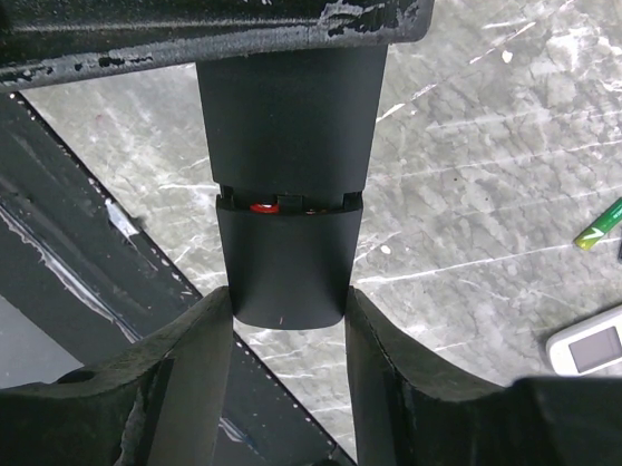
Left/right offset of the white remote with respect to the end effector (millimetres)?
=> 242 mm right
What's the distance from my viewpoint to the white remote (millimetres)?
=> 330 mm
